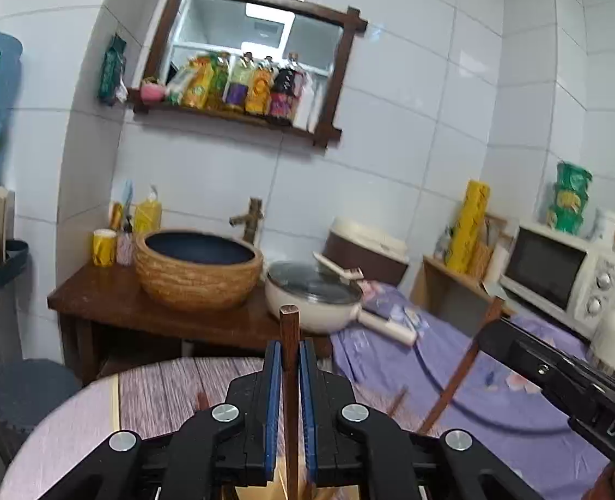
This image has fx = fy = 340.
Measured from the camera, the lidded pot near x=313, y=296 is 85.4 cm away.
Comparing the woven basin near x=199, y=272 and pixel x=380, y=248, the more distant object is pixel x=380, y=248.
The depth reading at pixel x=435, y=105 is 123.2 cm.
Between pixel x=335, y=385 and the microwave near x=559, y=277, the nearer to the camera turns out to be pixel x=335, y=385.
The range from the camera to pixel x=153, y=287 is 80.9 cm.
